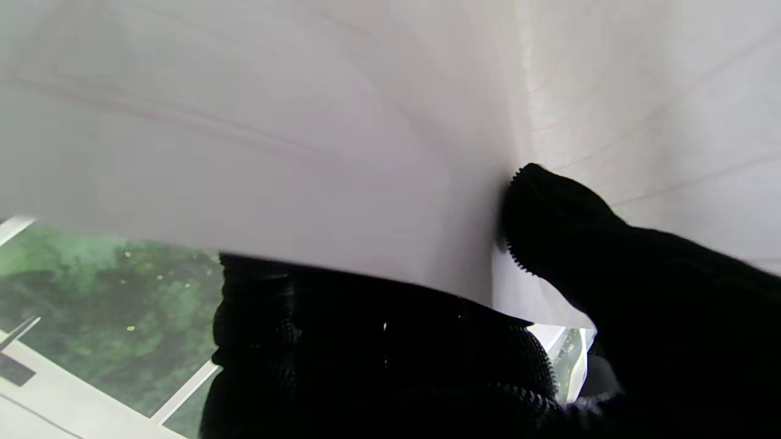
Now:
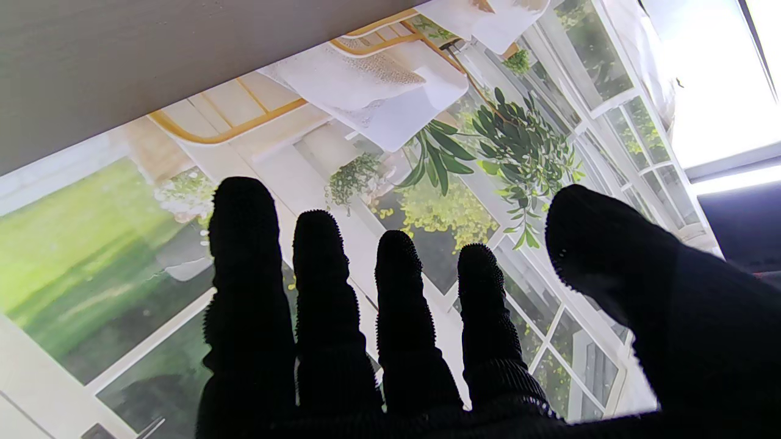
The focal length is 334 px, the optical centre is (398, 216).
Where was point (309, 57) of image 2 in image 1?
out of view
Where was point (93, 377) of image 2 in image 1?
out of view
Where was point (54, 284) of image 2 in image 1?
out of view
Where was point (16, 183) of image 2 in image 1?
out of view
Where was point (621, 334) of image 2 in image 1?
hidden
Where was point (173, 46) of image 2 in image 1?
out of view
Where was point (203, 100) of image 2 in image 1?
out of view
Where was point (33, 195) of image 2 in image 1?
out of view
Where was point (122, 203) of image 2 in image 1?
out of view
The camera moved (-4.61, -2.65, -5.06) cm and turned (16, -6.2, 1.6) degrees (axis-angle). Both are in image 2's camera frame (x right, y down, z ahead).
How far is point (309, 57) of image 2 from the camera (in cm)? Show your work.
Same point in image 1: out of view, so can't triangulate
Depth by eye ~ 52.1 cm
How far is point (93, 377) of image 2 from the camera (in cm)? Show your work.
Same point in image 1: out of view, so can't triangulate
Depth by eye ~ 32.1 cm
